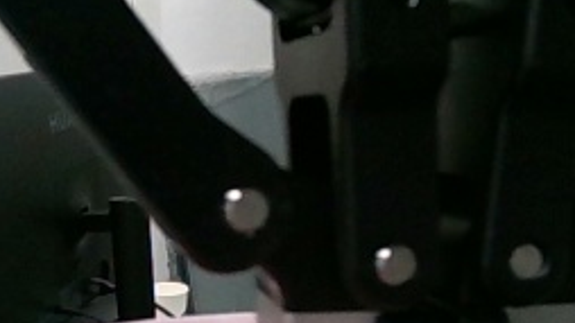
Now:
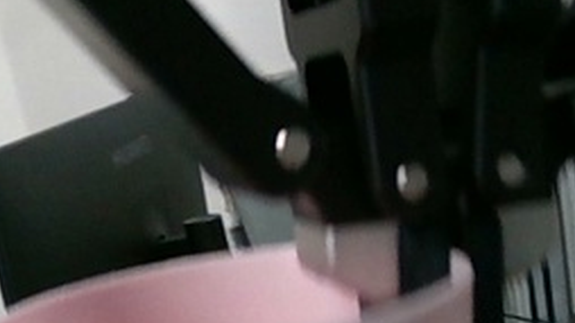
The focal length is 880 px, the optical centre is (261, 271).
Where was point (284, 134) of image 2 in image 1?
moved
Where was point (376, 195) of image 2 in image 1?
moved
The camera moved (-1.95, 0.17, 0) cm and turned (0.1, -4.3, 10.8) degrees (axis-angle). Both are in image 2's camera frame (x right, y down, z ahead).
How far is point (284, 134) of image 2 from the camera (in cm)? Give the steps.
Same point in image 1: it moved, so can't triangulate
Depth ≈ 12.1 cm
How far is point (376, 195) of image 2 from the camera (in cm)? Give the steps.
Same point in image 1: it moved, so can't triangulate
Depth ≈ 12.3 cm
